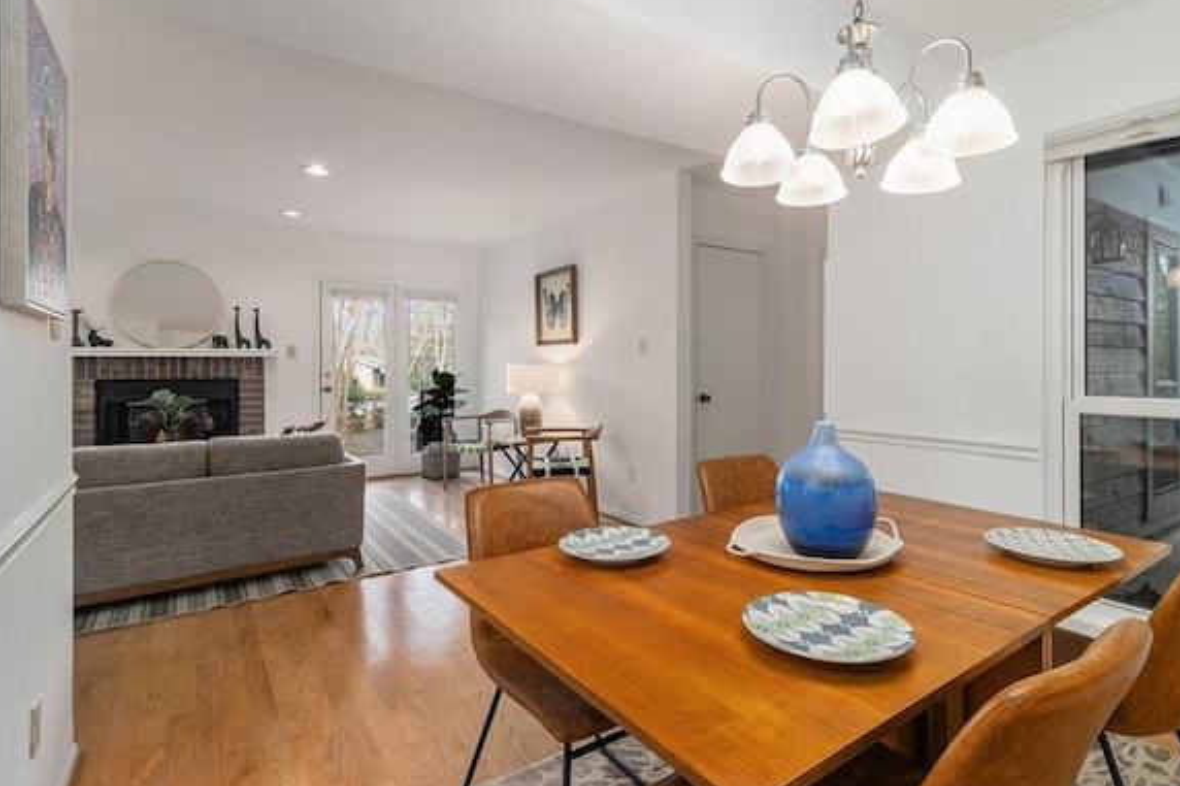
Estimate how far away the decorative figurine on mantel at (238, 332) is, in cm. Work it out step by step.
Edge pixels: (237, 306), (243, 349)
Actual span ≈ 38.7 cm
Span in the image = sqrt((243 - 237)^2 + (349 - 306)^2) = 43 px
Focal length ≈ 610 px
Distance = focal length * actual span / span in the image = 610 * 38.7 / 43 = 549.0 cm
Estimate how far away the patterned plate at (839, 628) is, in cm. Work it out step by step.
Edge pixels: (741, 618), (915, 637)
Actual span ≈ 27.9 cm
Span in the image = sqrt((915 - 741)^2 + (637 - 618)^2) = 175 px
Distance = focal length * actual span / span in the image = 610 * 27.9 / 175 = 97.3 cm
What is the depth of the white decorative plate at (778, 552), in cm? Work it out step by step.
Edge pixels: (728, 542), (904, 545)
Actual span ≈ 40.8 cm
Span in the image = sqrt((904 - 728)^2 + (545 - 542)^2) = 176 px
Distance = focal length * actual span / span in the image = 610 * 40.8 / 176 = 141.4 cm
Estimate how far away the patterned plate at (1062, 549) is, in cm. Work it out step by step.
Edge pixels: (982, 537), (1123, 556)
Actual span ≈ 33.1 cm
Span in the image = sqrt((1123 - 982)^2 + (556 - 537)^2) = 142 px
Distance = focal length * actual span / span in the image = 610 * 33.1 / 142 = 142.2 cm
